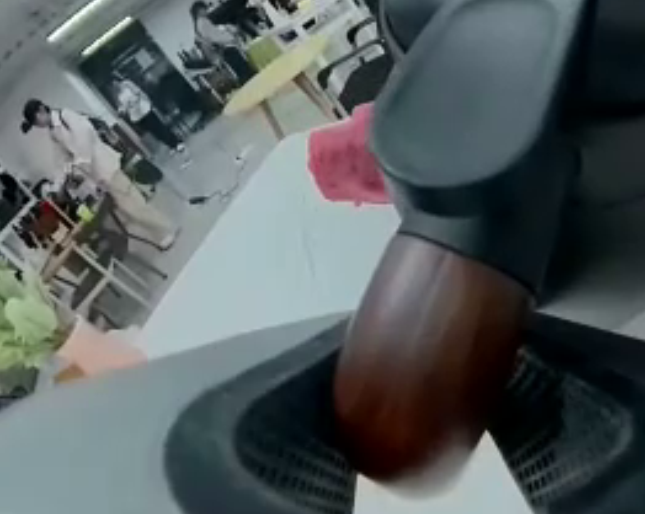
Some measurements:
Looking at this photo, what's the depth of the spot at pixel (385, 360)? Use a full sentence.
The distance from the camera to the spot at pixel (385, 360) is 7.4 centimeters.
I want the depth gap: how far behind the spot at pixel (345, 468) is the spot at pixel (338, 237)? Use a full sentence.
With the spot at pixel (345, 468) set to zero depth, the spot at pixel (338, 237) sits at 32.9 centimeters.
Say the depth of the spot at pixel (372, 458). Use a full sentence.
The spot at pixel (372, 458) is at a depth of 8.7 centimeters.
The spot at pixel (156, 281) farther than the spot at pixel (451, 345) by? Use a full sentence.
The spot at pixel (156, 281) is farther from the camera than the spot at pixel (451, 345) by 279.7 centimeters.
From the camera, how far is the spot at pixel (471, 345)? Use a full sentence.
Looking through the camera, the spot at pixel (471, 345) is about 6.9 centimeters away.
